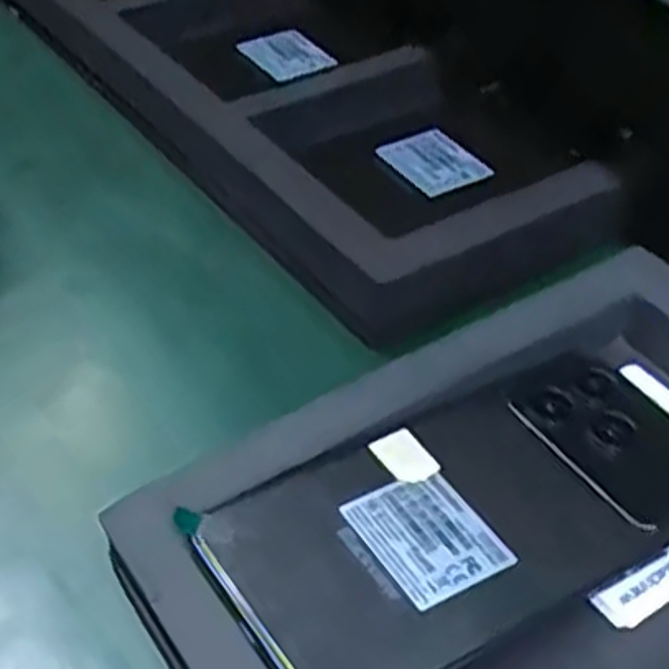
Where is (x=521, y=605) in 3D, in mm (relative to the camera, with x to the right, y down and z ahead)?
(52, 75, 258)

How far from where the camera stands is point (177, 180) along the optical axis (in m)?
0.426

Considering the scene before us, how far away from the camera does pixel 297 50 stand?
1.589ft

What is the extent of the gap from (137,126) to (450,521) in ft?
0.842

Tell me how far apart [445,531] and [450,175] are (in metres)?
0.192

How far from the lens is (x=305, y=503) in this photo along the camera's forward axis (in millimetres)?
274

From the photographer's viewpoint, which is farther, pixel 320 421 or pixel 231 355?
pixel 231 355

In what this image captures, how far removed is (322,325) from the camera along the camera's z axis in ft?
1.303

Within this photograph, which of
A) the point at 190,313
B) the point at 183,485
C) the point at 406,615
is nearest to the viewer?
the point at 406,615

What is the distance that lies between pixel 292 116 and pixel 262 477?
0.679 feet

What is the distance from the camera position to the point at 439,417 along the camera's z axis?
0.309 m

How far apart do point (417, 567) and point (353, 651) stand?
33mm

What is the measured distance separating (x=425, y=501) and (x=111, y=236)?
0.218 metres

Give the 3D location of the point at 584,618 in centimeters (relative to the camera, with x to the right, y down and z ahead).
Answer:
(7.2, 8.3, 27.0)

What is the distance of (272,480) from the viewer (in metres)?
0.282

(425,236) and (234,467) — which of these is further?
(425,236)

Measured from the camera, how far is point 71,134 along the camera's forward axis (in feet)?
1.483

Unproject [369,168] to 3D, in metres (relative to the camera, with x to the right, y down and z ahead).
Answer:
(0.015, -0.071, 0.427)

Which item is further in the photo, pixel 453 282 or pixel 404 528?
pixel 453 282

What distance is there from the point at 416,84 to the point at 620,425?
212mm

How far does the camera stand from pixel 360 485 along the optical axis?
0.280 metres

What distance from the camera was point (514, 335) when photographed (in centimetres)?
32.9

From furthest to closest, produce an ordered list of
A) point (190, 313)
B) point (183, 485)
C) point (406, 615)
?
point (190, 313) → point (183, 485) → point (406, 615)
